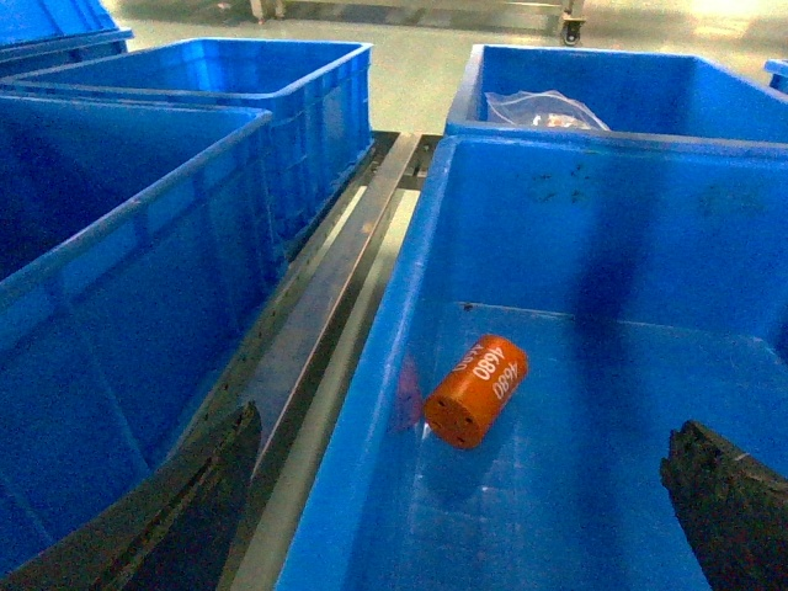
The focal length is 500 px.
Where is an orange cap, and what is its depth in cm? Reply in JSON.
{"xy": [463, 406], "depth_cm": 29.8}
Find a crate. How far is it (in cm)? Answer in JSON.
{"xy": [628, 261], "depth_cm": 41.4}
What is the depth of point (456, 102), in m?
0.47
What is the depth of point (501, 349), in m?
0.34
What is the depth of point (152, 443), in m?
0.31
